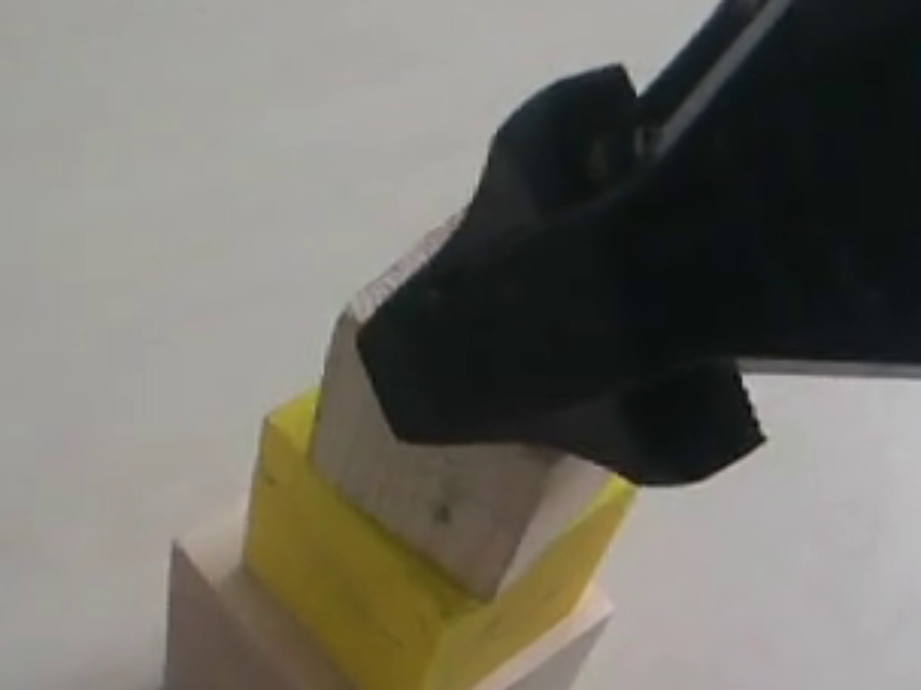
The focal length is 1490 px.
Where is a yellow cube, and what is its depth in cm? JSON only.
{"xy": [401, 630], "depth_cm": 31.5}
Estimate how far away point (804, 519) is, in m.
0.504
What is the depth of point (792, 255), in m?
0.184
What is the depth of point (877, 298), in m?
0.181
